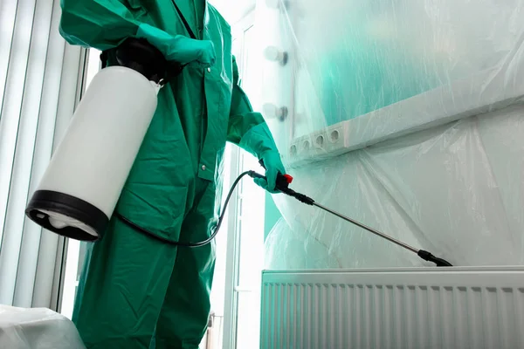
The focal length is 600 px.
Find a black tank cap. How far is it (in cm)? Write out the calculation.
Position in the image: (145, 59)
Edge pixels: (119, 45), (172, 74)
Span in pixels = √((172 − 119)² + (74 − 45)²) = 60 px
Actual span ≈ 15.2 cm
Depth = focal length × actual span / span in pixels = 600 × 15.2 / 60 = 152.0 cm
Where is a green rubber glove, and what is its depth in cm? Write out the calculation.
Position in the image: (179, 46)
Edge pixels: (137, 31), (215, 59)
Span in pixels = √((215 − 137)² + (59 − 31)²) = 83 px
Actual span ≈ 20.9 cm
Depth = focal length × actual span / span in pixels = 600 × 20.9 / 83 = 151.1 cm
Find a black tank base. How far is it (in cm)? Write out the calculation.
Position in the image: (67, 210)
Edge pixels: (29, 201), (106, 227)
Span in pixels = √((106 − 29)² + (227 − 201)²) = 81 px
Actual span ≈ 18.2 cm
Depth = focal length × actual span / span in pixels = 600 × 18.2 / 81 = 134.8 cm
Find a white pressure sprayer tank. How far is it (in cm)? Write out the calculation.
Position in the image: (100, 146)
Edge pixels: (57, 233), (148, 44)
Span in pixels = √((148 − 57)² + (233 − 44)²) = 210 px
Actual span ≈ 48.9 cm
Depth = focal length × actual span / span in pixels = 600 × 48.9 / 210 = 139.7 cm
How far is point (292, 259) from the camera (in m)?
1.891
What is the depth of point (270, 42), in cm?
210.3
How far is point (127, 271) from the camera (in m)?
1.463
